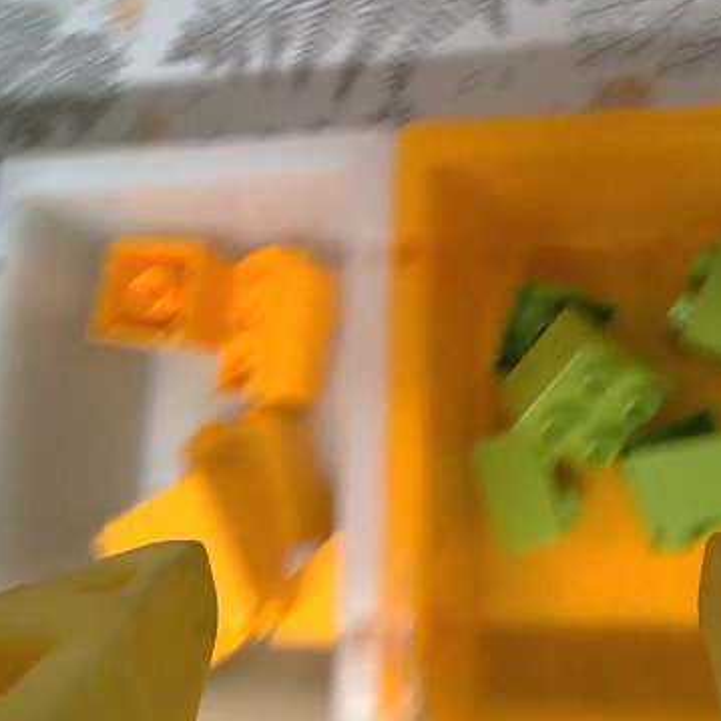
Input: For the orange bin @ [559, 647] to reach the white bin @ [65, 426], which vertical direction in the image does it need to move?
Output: Up
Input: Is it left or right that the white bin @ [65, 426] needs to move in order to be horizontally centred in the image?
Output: Right
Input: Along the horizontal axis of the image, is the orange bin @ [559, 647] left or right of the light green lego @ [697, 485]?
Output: Left
